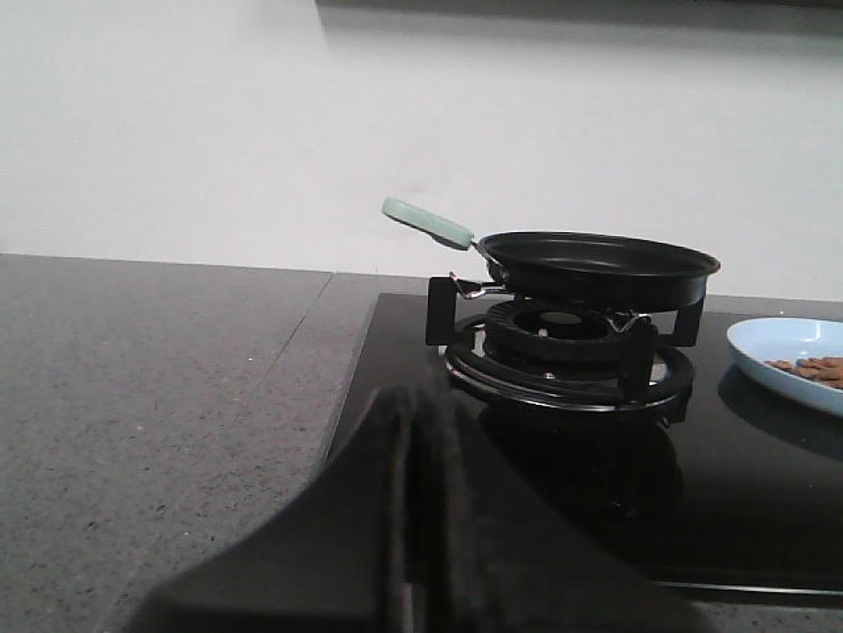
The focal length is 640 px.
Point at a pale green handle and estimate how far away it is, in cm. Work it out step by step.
Location: (445, 231)
Edge pixels: (383, 203), (471, 243)
Apparent size = √((471 - 383)² + (243 - 203)²) = 97 px
Real size ≈ 6.4 cm
Distance = focal length · real size / apparent size = 640 · 6.4 / 97 = 42.2 cm
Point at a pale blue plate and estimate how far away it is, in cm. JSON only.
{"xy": [756, 339], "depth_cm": 49.7}
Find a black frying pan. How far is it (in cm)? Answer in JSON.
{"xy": [524, 269], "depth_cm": 40.2}
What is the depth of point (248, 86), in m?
0.70
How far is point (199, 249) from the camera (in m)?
0.75
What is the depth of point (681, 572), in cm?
26.2
